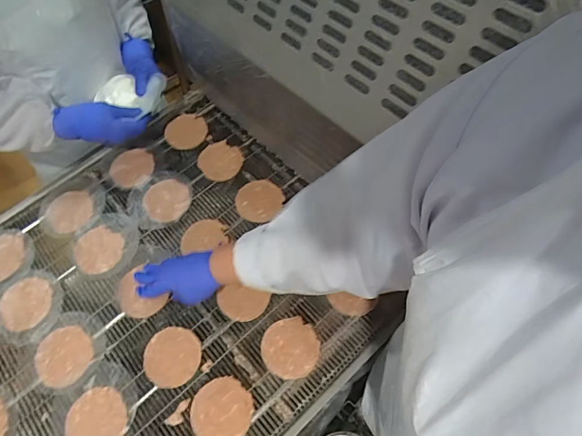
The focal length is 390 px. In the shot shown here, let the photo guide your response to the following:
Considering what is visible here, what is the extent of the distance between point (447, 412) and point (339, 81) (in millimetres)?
397

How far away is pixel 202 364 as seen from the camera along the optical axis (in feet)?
1.93

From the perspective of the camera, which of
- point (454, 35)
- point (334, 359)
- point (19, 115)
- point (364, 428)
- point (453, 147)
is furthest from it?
point (364, 428)

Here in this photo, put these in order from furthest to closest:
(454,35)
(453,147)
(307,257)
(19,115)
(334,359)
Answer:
(19,115), (334,359), (307,257), (454,35), (453,147)

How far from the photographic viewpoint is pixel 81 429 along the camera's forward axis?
0.55m

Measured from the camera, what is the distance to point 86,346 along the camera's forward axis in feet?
1.99

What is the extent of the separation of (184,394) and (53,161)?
62.7cm

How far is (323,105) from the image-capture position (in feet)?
1.69

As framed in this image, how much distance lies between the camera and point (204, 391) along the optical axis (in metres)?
0.57

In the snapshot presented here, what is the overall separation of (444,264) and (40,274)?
0.68 meters

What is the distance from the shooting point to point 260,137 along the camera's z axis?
2.310 ft

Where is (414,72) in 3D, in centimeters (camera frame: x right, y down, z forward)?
(13.8, -16.2, 43.4)

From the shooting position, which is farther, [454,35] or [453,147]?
[454,35]

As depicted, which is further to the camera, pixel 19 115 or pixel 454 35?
pixel 19 115

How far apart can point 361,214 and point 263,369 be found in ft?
1.05

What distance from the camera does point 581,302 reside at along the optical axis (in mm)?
163

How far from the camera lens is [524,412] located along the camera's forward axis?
18.4 cm

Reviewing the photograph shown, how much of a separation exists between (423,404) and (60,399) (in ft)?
1.83

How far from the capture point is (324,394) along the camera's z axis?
562 millimetres

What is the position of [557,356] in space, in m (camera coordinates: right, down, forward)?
(0.117, 0.061, 0.172)

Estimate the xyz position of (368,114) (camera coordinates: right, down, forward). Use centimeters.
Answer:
(9.6, -12.9, 48.3)
